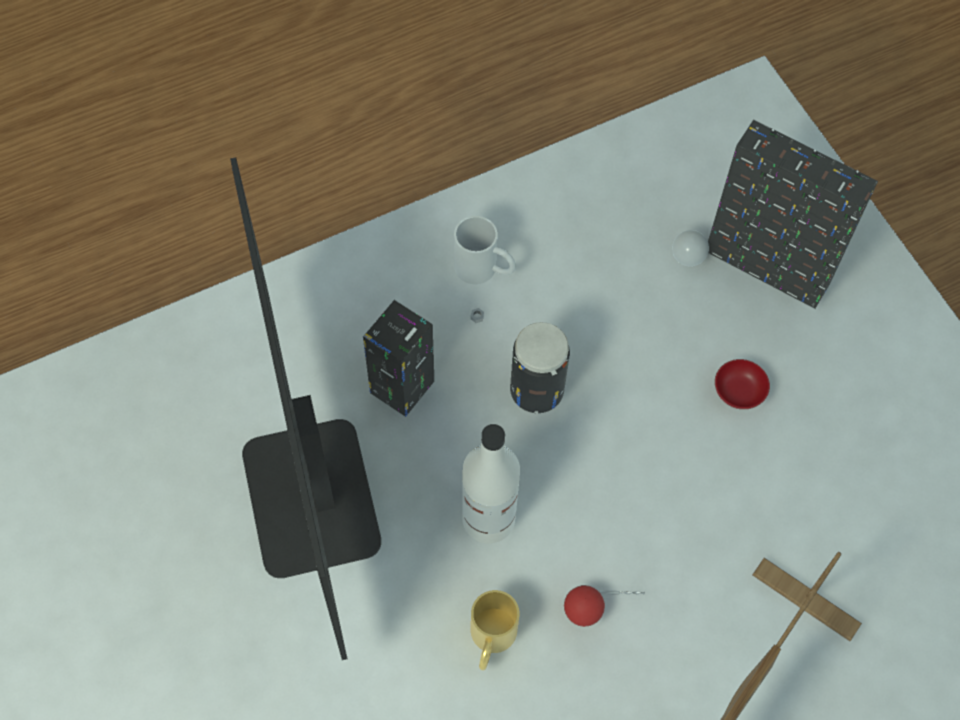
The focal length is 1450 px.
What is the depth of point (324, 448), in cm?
211.6
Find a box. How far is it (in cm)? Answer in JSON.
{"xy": [399, 357], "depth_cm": 198.7}
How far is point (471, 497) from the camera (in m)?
1.931
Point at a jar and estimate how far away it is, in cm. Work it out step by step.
Location: (539, 367)
Opposite edges: (512, 365), (567, 369)
Apparent size = √((567 − 512)² + (369 − 365)²) = 55 px
Real size ≈ 7.8 cm
Distance from the camera = focal length × real size ÷ apparent size = 1450 × 7.8 ÷ 55 = 205.6 cm
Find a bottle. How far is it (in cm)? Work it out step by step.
Location: (490, 488)
Opposite edges: (463, 482), (518, 484)
Apparent size = √((518 − 463)² + (484 − 482)²) = 55 px
Real size ≈ 7.2 cm
Distance from the camera = focal length × real size ÷ apparent size = 1450 × 7.2 ÷ 55 = 189.8 cm
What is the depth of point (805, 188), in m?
2.016
